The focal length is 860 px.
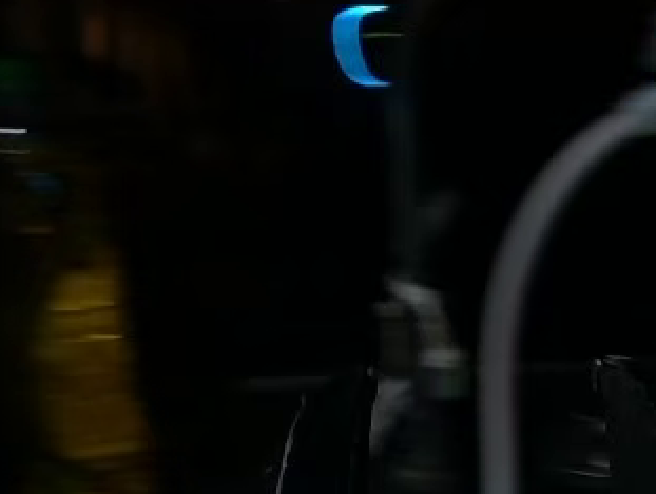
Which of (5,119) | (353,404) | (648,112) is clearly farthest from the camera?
(5,119)

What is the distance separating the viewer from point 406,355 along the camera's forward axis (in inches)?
17.93

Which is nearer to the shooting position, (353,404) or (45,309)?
(353,404)

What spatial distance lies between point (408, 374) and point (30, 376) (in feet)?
0.774

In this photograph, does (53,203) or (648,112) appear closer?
(648,112)

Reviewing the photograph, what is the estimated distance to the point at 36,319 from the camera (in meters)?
0.521

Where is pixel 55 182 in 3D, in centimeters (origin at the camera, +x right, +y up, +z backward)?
(-15.0, 3.6, -49.4)

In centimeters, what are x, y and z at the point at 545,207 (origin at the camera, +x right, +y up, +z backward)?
(9.7, 1.8, -37.3)

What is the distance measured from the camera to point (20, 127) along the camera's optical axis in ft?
1.615

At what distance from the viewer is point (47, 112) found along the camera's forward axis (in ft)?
1.631

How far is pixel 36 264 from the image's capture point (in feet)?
1.670

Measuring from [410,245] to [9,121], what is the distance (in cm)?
23.1

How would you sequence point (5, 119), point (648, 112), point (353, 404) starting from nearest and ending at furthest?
point (353, 404) < point (648, 112) < point (5, 119)

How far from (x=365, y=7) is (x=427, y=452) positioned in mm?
263

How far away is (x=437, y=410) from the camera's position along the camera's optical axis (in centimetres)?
44.7

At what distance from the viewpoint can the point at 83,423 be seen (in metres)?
0.527

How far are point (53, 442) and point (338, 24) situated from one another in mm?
305

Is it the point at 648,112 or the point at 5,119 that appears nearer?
the point at 648,112

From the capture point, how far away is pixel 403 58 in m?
0.454

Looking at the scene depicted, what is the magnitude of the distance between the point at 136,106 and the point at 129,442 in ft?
0.674

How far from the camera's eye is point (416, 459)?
488 mm

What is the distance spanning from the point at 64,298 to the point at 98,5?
0.180 metres

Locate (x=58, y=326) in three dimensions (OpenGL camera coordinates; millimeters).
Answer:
(-156, -46, -518)
